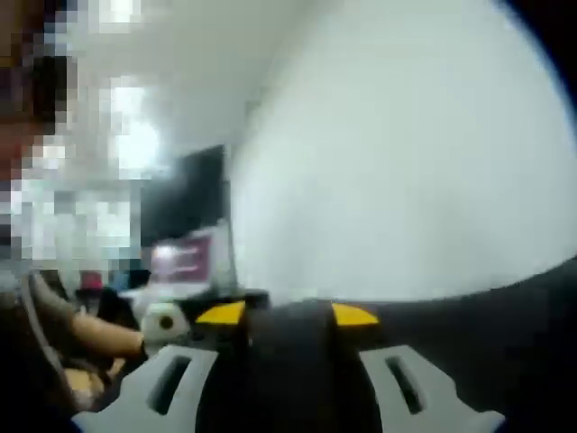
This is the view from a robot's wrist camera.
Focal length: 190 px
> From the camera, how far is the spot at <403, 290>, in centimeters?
47.2
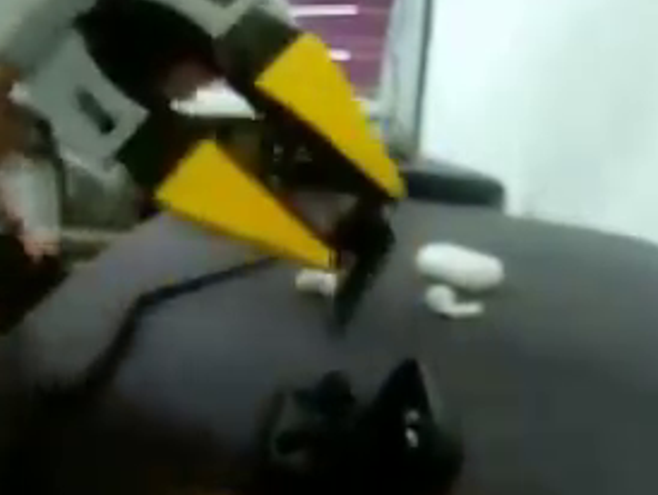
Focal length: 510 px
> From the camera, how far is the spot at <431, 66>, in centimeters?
236.3
